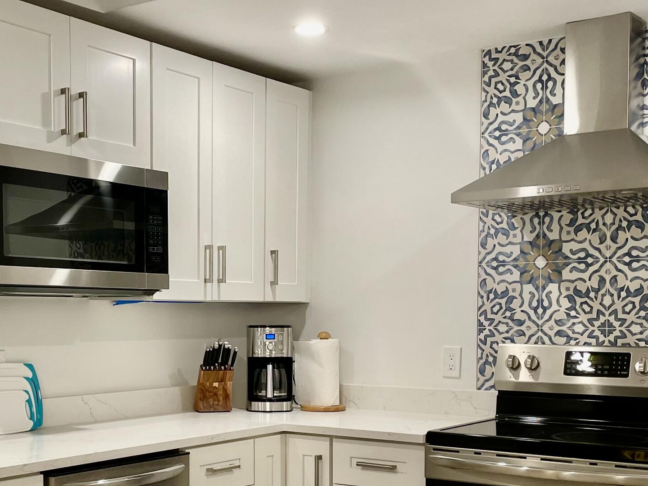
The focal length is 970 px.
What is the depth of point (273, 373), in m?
4.047
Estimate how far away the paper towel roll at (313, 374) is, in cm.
405.5
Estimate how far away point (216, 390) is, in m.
4.012
